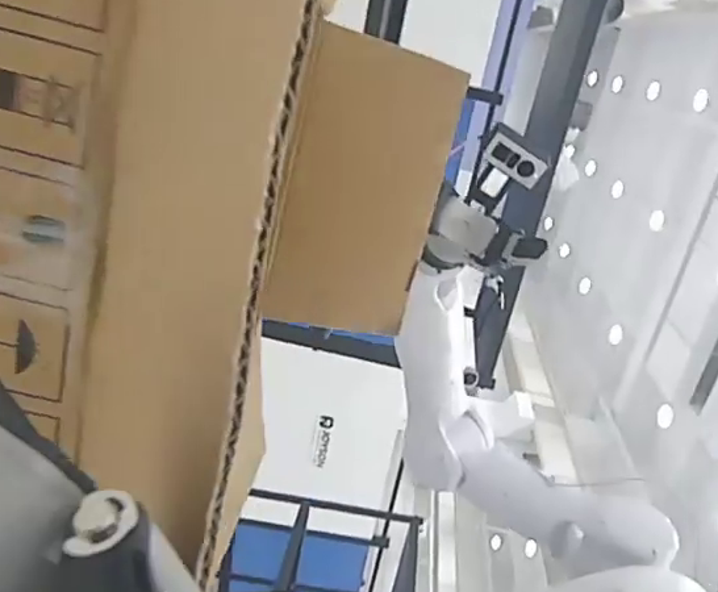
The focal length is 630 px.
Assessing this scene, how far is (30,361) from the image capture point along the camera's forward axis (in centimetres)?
22.9

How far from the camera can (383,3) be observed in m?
1.019

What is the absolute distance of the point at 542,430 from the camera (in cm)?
540.8

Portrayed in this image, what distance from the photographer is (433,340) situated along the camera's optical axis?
0.732 metres

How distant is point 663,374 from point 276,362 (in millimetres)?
3420

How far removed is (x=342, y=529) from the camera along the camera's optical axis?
3676 mm

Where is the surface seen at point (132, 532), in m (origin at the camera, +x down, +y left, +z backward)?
(0.029, 0.028, -0.079)

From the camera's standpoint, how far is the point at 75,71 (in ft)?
0.670

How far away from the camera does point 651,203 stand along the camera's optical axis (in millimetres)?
5474

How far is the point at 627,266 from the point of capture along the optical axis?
5705 millimetres

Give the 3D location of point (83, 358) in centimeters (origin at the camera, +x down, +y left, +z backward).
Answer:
(2.1, 9.2, -22.6)

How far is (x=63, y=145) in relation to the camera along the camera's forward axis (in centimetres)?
21.0

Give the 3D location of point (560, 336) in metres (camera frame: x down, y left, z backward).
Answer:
(0.402, -2.052, -6.241)

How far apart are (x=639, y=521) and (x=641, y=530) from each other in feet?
0.038

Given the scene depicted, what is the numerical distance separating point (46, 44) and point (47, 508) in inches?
6.54
